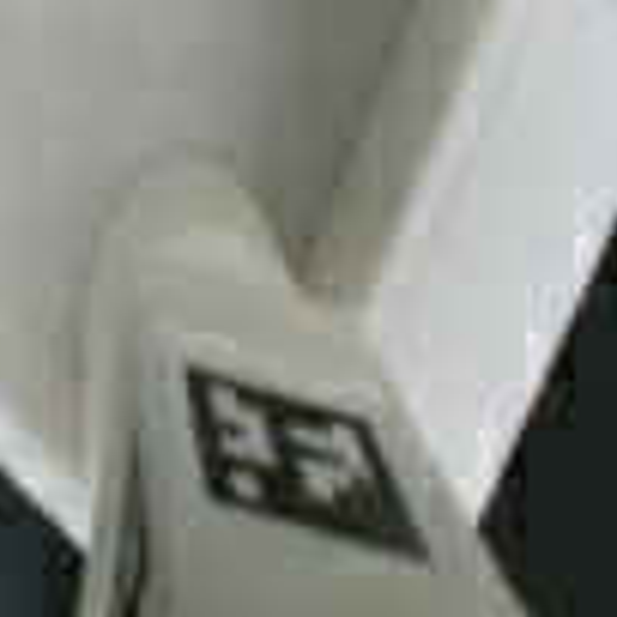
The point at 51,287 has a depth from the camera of 144 millimetres.
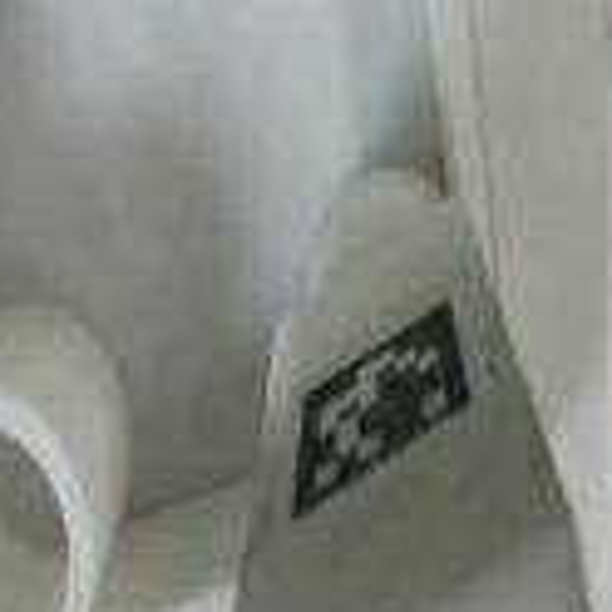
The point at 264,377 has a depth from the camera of 153 millimetres.
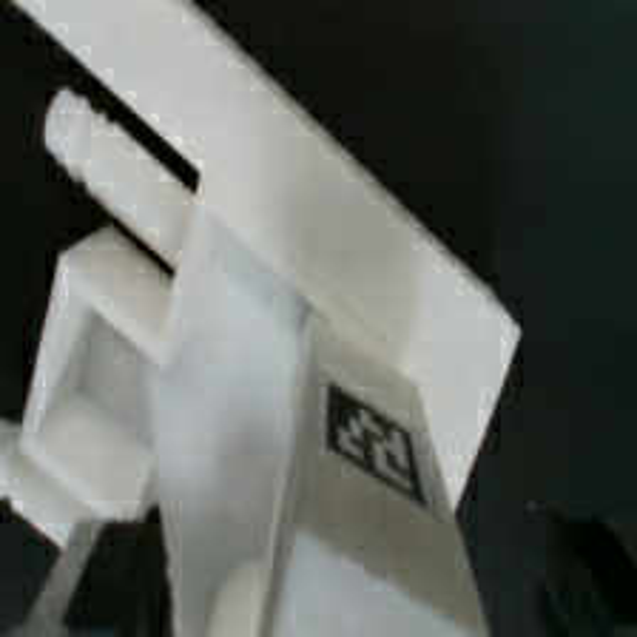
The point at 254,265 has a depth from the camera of 154 millimetres.
